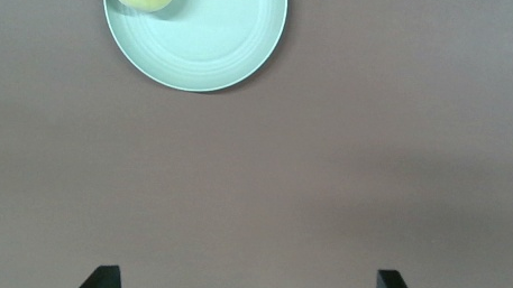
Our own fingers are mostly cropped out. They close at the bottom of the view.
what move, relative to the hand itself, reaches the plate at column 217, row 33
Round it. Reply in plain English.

Move the gripper 7cm to the left, 12cm up and 41cm forward.

